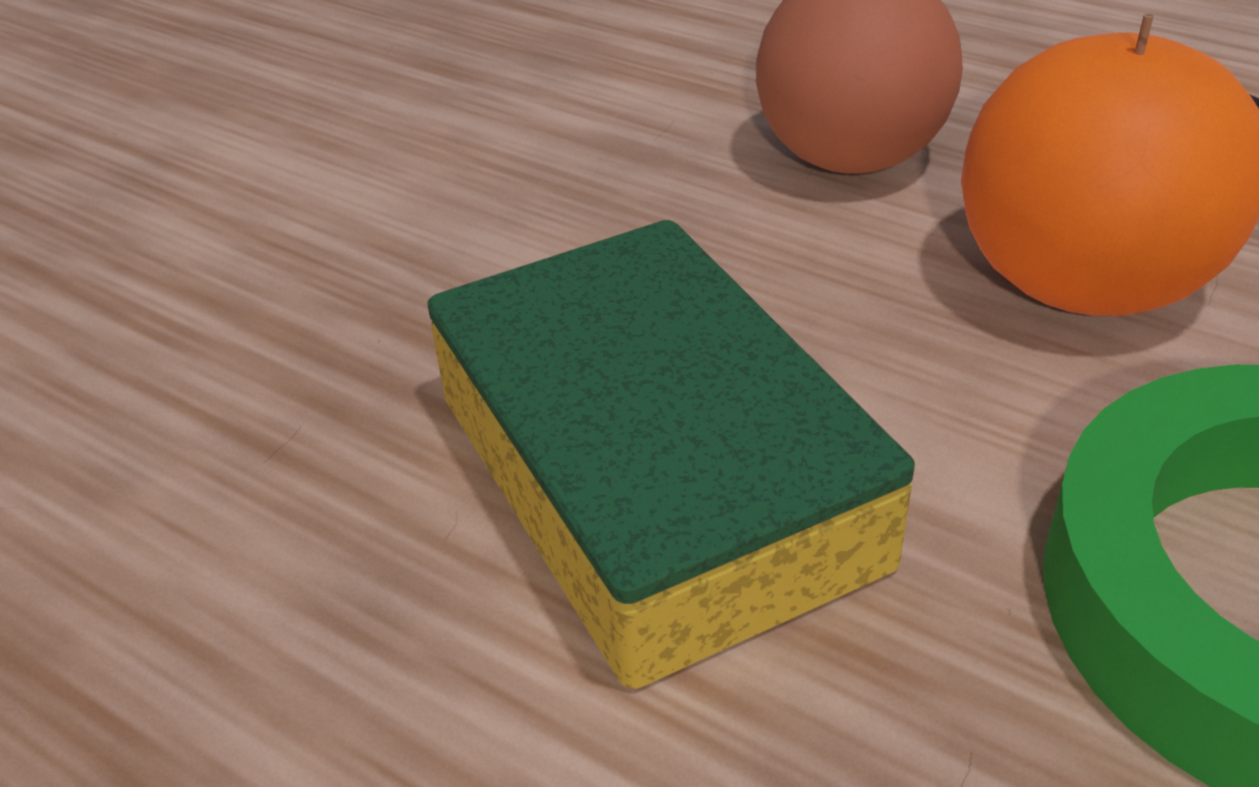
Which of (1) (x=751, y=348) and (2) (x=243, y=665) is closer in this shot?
(2) (x=243, y=665)

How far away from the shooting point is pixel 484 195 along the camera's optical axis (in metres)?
0.424

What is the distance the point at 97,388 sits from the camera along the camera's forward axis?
0.356 metres

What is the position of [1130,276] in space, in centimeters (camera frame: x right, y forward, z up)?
(13.0, 32.4, 3.0)

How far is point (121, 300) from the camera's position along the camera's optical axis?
15.25 inches

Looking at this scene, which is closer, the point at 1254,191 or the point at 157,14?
the point at 1254,191

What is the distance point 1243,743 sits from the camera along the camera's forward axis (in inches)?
9.28

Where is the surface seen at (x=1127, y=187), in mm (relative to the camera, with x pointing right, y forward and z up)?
(125, 312, 52)

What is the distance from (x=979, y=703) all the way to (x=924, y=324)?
13.0 centimetres

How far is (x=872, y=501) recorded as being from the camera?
0.889ft

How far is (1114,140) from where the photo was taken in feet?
1.025

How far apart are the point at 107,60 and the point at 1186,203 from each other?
418mm

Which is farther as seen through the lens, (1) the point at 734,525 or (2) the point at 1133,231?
(2) the point at 1133,231

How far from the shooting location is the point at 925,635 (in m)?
0.279

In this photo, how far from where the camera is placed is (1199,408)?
0.295 m

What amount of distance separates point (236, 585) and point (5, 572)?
5.9cm

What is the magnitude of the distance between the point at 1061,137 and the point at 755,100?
0.166 meters
